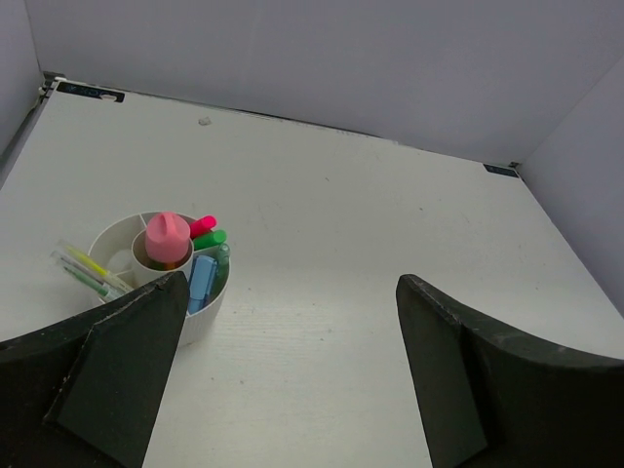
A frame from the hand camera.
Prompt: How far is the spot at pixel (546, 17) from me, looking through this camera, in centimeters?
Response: Approximately 76.9 centimeters.

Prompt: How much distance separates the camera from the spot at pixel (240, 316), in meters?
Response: Approximately 0.508 meters.

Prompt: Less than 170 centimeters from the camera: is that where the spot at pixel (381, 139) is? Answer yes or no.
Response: Yes.

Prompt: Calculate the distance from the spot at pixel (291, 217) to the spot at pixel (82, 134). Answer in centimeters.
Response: Approximately 37.5 centimeters.

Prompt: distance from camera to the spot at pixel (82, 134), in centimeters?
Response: Approximately 63.2 centimeters.

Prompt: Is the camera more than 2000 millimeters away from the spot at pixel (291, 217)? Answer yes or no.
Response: No.

